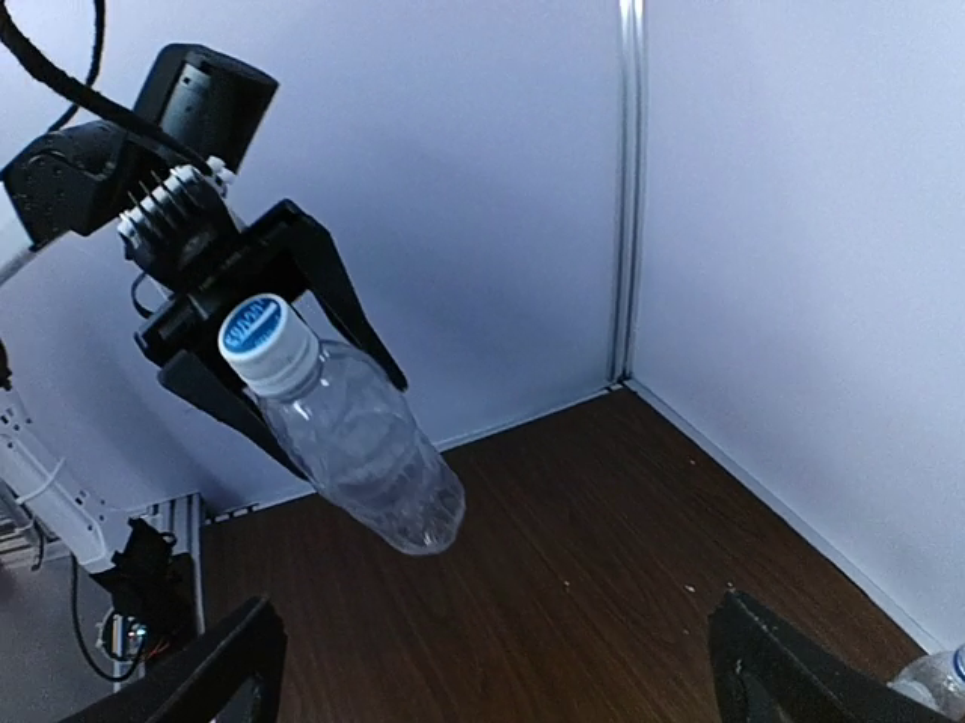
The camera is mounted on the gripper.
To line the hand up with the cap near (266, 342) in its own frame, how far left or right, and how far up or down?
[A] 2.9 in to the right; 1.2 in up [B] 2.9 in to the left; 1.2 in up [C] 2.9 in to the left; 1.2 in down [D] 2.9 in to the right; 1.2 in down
[B]
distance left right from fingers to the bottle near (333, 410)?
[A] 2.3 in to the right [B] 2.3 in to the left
[B]
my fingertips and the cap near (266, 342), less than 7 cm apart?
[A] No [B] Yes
[A]
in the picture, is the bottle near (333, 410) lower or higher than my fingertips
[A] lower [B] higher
[B]
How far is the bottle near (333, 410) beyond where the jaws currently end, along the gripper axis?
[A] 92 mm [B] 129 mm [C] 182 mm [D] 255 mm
[A]
